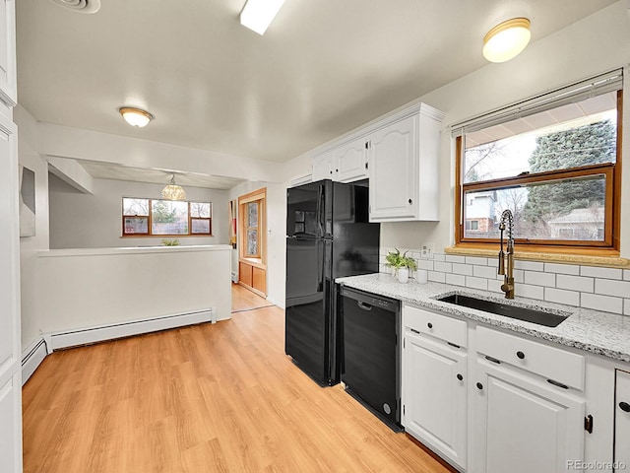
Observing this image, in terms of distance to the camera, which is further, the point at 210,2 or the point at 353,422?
the point at 353,422

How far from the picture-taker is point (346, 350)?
2.24 meters

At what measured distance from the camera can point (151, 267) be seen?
12.0 feet

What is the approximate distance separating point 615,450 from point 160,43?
296 cm

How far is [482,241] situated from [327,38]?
1.73 m

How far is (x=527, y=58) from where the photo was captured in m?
1.73

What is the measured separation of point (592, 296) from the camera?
1458 millimetres

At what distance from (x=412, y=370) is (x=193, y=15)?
95.2 inches

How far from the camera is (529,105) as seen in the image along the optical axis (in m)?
1.72

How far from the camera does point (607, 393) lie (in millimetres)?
1007

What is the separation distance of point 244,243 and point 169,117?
399cm

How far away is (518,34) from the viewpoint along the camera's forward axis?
4.83 ft

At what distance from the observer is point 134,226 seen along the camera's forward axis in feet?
20.0

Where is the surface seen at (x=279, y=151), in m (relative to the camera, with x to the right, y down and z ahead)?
(-0.52, -1.24, 3.96)

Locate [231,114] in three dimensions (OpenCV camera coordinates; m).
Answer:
(-0.84, -1.23, 2.76)

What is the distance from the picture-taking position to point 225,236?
7250mm

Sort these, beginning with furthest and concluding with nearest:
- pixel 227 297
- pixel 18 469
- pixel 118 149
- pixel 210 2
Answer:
pixel 227 297
pixel 118 149
pixel 210 2
pixel 18 469

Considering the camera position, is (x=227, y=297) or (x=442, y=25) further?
(x=227, y=297)

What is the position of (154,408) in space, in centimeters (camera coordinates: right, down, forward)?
(-122, 130, 207)

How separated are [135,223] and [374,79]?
6.06m

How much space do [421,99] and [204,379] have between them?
3.16 meters

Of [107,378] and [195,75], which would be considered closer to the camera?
[195,75]

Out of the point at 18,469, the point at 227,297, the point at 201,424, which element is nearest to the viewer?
the point at 18,469
